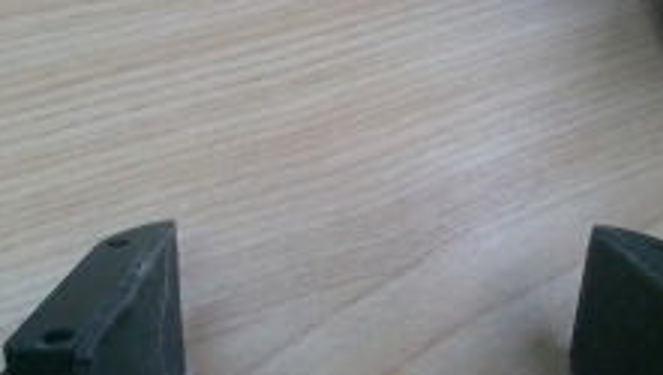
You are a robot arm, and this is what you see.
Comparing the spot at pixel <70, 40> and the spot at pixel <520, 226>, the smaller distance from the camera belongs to the spot at pixel <520, 226>.
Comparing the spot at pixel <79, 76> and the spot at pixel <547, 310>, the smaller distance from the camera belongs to the spot at pixel <547, 310>.
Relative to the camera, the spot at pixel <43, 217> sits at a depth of 4.6in.
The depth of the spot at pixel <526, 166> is 4.9in.
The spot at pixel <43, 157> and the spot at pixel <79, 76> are 0.8in apart.
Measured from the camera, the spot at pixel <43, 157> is 4.9in away.
